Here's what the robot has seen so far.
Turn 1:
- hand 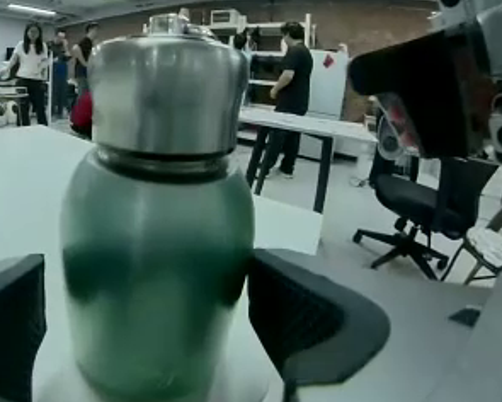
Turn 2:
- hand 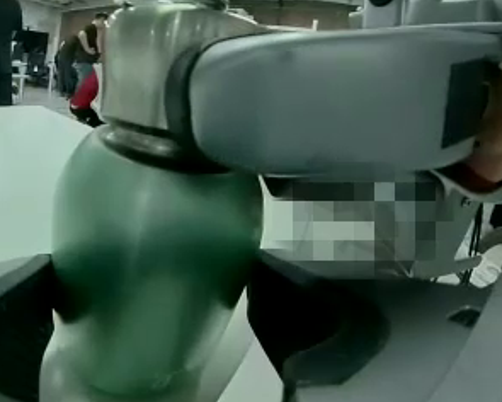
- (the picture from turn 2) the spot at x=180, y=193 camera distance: 76 millimeters.
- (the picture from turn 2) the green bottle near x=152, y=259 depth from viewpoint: 79 millimeters.
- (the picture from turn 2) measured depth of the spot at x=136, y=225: 74 millimeters.
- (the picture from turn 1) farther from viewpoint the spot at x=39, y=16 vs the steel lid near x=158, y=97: The spot at x=39, y=16.
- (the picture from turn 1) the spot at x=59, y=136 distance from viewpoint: 377 millimeters.
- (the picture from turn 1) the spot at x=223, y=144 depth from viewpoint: 88 millimeters.
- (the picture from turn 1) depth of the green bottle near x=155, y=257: 61 millimeters.
